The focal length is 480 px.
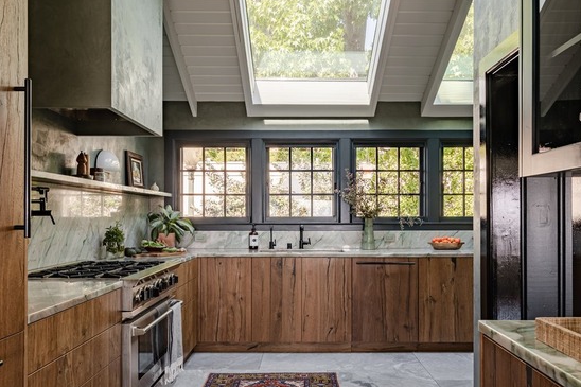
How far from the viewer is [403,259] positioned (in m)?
4.32

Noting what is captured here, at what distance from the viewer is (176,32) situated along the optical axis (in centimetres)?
423

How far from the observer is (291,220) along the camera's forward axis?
5.06 metres

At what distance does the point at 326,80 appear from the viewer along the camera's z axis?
4.83 m

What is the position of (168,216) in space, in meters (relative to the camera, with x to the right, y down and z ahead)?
(-1.18, 0.23, 4.69)

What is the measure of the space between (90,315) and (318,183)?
3.26 metres

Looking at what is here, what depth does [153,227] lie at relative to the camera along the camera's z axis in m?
4.61

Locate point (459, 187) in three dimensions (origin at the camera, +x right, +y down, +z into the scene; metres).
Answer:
(1.78, -0.06, 5.05)

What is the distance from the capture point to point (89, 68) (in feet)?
8.71

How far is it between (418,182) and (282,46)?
1.99 meters

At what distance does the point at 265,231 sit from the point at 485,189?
2754mm

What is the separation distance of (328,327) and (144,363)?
197cm

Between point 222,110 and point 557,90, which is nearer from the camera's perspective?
point 557,90

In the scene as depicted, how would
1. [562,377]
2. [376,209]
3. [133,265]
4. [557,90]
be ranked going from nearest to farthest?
1. [562,377]
2. [557,90]
3. [133,265]
4. [376,209]

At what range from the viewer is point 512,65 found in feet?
8.14

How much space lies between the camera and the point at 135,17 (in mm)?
3037

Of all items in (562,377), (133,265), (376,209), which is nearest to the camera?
(562,377)

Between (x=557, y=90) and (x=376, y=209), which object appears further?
(x=376, y=209)

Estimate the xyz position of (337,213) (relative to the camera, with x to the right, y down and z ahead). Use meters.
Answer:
(0.49, 0.21, 5.02)

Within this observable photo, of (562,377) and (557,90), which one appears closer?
(562,377)

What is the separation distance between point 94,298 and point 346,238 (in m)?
3.16

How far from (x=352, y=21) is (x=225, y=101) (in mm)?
1552

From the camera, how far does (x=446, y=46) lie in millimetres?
4240
